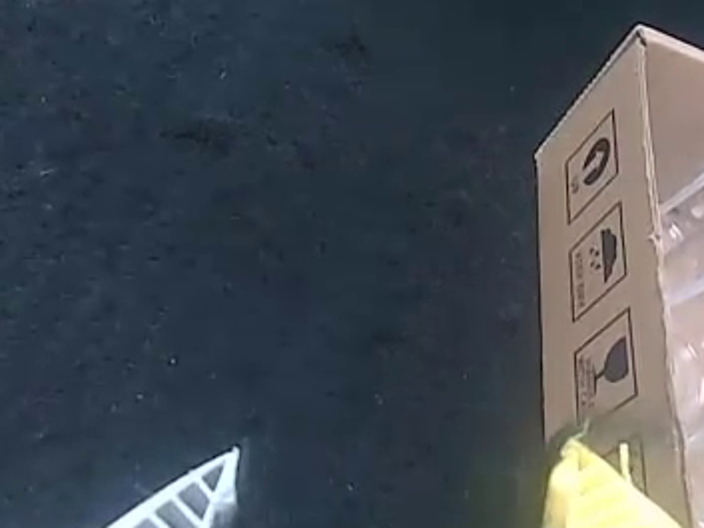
Camera-to-point (84, 397) range?
(A) 7.5 in
(B) 11.4 in
(C) 5.0 in
(D) 3.3 in
(A) 7.5 in
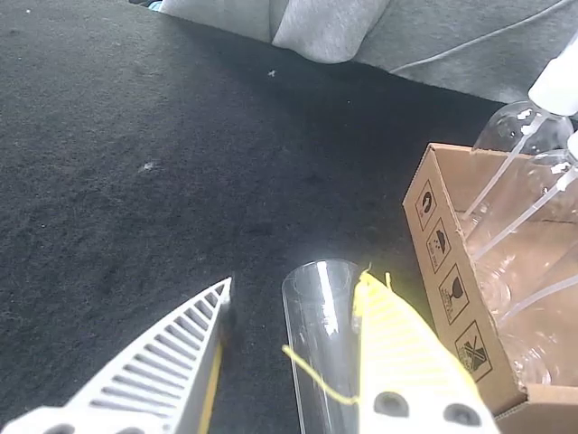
Camera-to-point (112, 20) range?
(A) 8.5 in
(B) 31.0 in
(C) 4.4 in
(D) 16.2 in
(D) 16.2 in
